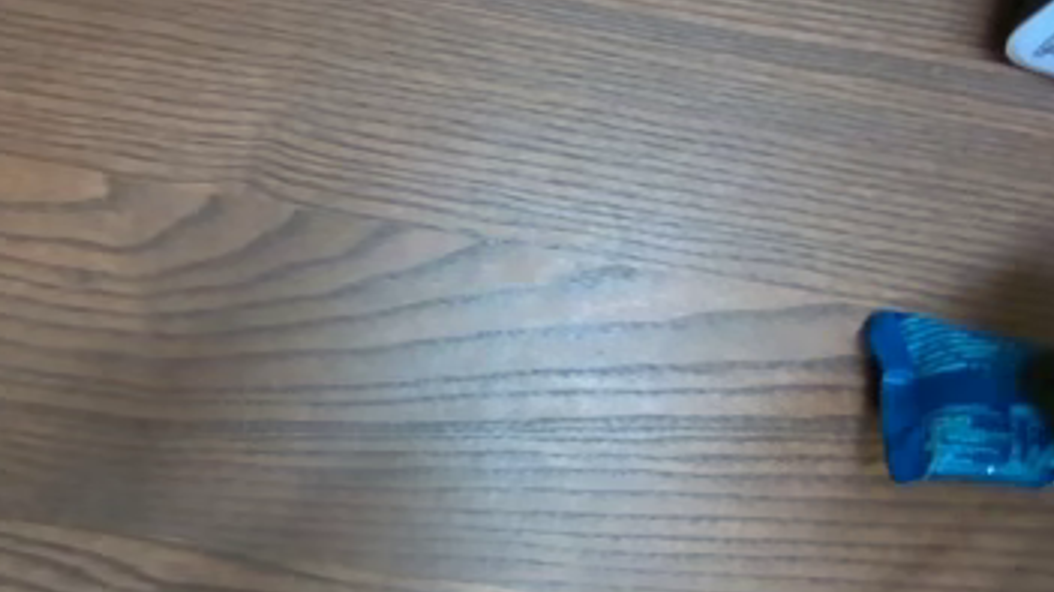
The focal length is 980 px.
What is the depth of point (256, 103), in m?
0.345
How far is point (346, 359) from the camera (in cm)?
34.2
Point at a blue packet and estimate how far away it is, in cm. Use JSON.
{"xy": [968, 434], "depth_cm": 32.3}
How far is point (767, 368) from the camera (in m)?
0.348
